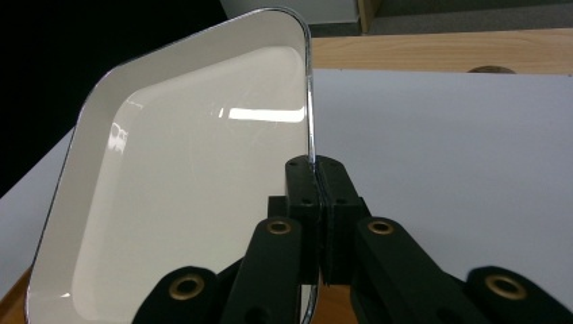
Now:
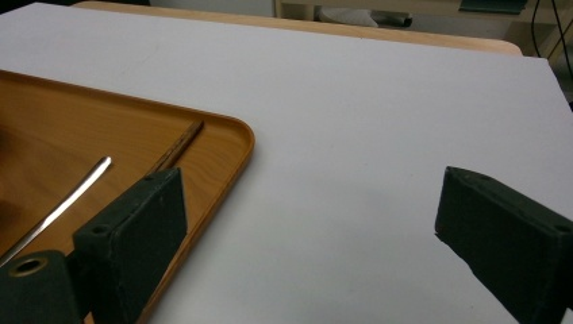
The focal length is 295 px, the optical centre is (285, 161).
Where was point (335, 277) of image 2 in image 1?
out of view
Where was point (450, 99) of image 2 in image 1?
out of view
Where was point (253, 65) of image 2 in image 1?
[409, 156]
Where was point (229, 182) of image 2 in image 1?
out of view
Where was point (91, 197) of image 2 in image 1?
out of view
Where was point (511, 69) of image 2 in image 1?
out of view
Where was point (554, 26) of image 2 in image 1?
out of view
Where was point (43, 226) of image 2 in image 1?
out of view
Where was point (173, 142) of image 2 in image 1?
out of view
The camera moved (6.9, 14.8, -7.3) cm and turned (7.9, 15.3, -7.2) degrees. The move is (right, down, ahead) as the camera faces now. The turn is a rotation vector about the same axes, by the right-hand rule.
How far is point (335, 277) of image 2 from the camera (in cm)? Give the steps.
Match in image 1: out of view, so can't triangulate
Estimated depth ≈ 15.6 cm
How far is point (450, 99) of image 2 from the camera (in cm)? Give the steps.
Match in image 1: out of view, so can't triangulate
Estimated depth ≈ 26.9 cm
